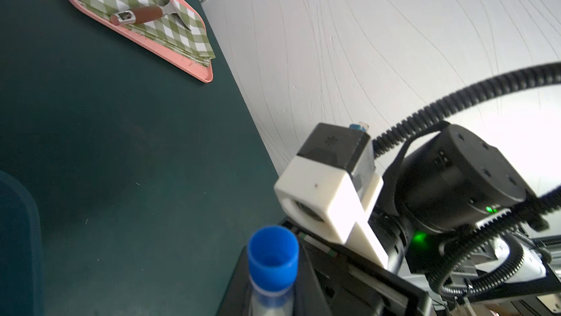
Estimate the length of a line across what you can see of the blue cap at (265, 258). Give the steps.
True size: about 1.4 cm
Edge pixels: (248, 258), (297, 258)
Size in pixels = 297 - 248 = 49 px
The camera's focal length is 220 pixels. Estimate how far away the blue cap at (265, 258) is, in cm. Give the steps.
Depth = focal length * true size / size in pixels = 220 * 1.4 / 49 = 6.3 cm
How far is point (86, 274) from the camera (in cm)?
23.1
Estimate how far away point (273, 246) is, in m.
0.07
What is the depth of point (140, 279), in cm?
27.2
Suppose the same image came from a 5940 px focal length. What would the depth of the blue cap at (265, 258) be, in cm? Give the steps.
Depth = focal length * true size / size in pixels = 5940 * 1.4 / 49 = 169.7 cm
